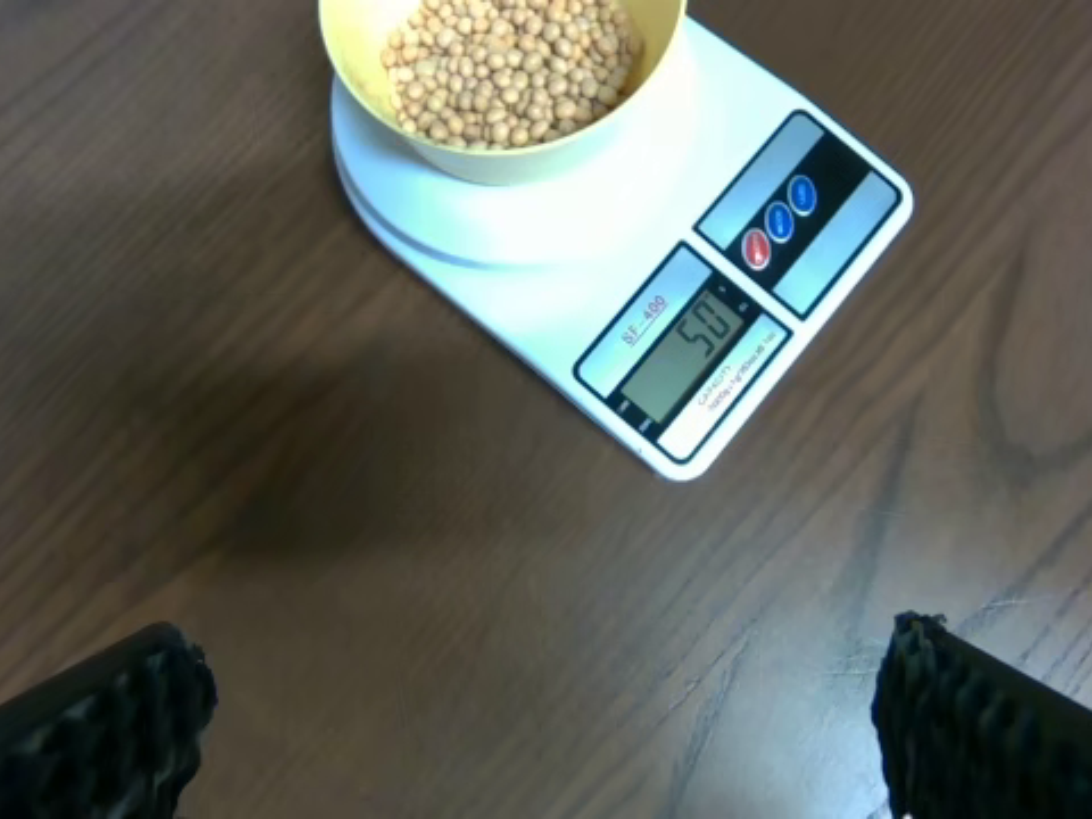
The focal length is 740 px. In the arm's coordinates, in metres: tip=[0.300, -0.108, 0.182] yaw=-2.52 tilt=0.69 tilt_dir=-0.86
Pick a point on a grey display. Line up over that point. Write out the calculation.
Grey display: at (699, 351)
Going straight down, the gripper lands at: (573, 614)
Error right in the image ≈ 0.047 m
Error up in the image ≈ 0.097 m
Image right, in the arm's axes = (cos(yaw), sin(yaw)) = (cos(-2.52), sin(-2.52)) = (-0.813, -0.582)
Image up, in the arm's axes = (-sin(yaw), cos(yaw)) = (0.582, -0.813)
Move = error right × image right + error up × image up = 0.047 × (-0.813, -0.582) + 0.097 × (0.582, -0.813) = (0.018, -0.106) m
Target = tip + move = (0.300, -0.108) + (0.018, -0.106) = (0.318, -0.214) m
Length of the move = √(0.018² + (-0.106)²) = 0.108 m
Lined up to begin with (within 0.02 m)? 0.108 ≥ 0.02, so no
